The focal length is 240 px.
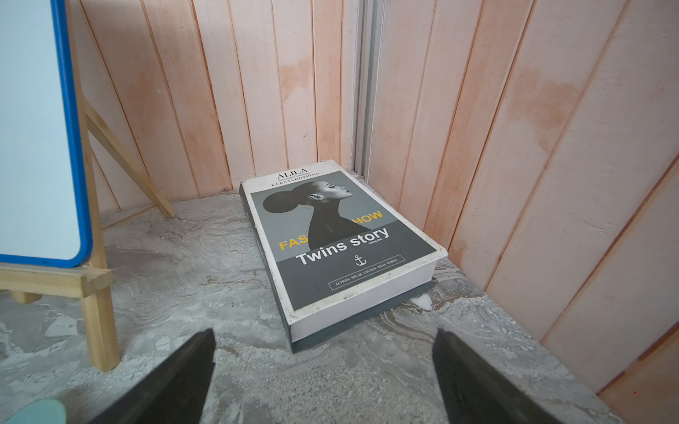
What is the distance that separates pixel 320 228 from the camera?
28.7cm

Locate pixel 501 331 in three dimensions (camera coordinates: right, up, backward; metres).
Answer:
(0.164, -0.107, -0.221)

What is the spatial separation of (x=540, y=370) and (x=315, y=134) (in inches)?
16.82

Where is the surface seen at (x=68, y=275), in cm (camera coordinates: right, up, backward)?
(-17.7, -4.3, -16.3)

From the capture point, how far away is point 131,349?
21.3cm

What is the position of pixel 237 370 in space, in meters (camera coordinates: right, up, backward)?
(-0.074, -0.126, -0.199)

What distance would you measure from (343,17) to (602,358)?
512 millimetres

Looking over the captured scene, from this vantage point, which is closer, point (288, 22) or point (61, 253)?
point (61, 253)

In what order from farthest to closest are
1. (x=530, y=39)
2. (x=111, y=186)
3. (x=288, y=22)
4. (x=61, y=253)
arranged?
(x=111, y=186) → (x=288, y=22) → (x=530, y=39) → (x=61, y=253)

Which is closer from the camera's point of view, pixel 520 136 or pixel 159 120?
pixel 520 136

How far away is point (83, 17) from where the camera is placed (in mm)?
308

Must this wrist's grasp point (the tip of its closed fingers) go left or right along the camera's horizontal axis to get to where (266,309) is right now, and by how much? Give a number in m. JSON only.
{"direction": "left", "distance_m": 0.062}

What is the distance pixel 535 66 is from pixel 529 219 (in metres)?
0.139

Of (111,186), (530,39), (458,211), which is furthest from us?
(111,186)

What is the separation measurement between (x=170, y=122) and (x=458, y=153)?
44.5cm

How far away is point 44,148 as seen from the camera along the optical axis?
17.4 cm

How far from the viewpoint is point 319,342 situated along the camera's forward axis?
0.699 ft

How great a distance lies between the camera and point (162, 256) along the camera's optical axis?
0.310 metres

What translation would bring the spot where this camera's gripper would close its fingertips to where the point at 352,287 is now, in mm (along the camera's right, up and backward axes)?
(23, -15, -116)

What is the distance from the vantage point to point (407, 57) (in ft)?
1.247

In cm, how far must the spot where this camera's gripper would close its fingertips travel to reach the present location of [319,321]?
11.5

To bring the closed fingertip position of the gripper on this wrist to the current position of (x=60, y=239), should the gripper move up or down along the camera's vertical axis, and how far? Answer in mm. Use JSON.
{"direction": "up", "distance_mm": 29}

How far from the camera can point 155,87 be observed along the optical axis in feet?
1.194

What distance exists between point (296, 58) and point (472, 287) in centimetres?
40.7

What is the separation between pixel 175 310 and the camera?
0.807 ft

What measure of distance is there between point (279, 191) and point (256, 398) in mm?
245

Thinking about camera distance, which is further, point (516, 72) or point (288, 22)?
point (288, 22)
